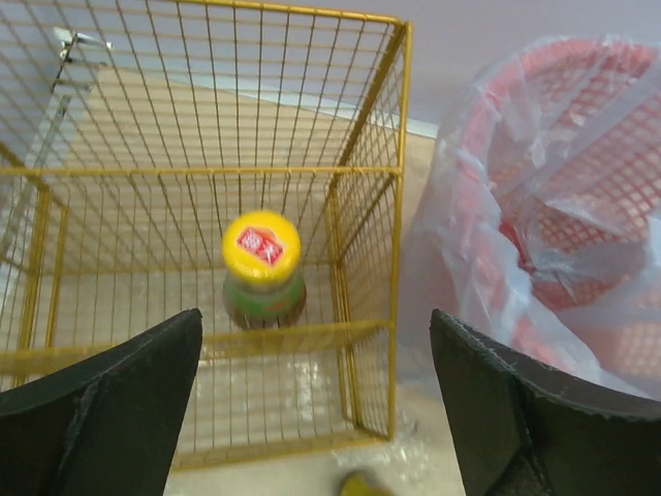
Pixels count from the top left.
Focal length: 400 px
[request] quick one: x, y, z of the yellow-capped sauce bottle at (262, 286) from the camera in metres? axes x forward, y right, z up.
[reply] (0.179, -0.033, -0.016)
